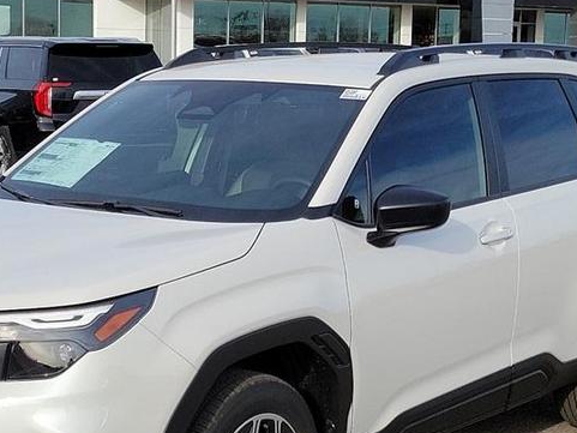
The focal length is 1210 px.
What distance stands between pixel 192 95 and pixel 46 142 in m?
0.77

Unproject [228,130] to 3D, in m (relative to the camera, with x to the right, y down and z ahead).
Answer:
(-0.24, -0.34, 4.86)

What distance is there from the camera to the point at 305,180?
14.6 feet

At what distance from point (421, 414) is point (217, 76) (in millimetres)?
1680

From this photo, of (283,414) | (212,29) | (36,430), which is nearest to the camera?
(36,430)

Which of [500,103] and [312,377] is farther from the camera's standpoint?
[500,103]

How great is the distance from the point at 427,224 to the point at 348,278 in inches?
14.0

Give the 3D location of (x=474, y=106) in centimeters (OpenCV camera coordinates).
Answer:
(78, -46, 520)

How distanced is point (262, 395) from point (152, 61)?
12.0 metres

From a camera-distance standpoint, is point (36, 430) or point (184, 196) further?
point (184, 196)

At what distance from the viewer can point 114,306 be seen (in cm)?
352

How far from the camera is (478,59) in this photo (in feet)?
17.8

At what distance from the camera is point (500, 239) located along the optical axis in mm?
5023

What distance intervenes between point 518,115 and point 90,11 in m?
43.9

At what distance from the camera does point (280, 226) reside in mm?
4170

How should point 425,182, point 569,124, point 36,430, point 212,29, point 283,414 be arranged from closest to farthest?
point 36,430, point 283,414, point 425,182, point 569,124, point 212,29

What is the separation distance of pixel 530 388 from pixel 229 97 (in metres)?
1.81

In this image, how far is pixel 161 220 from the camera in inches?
169

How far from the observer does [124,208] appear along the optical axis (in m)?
4.46

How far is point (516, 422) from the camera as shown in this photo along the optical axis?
243 inches

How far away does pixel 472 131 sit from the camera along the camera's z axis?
5.15m

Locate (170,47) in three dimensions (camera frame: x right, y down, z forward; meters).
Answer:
(-4.43, -6.35, 45.90)

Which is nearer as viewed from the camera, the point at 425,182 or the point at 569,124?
the point at 425,182
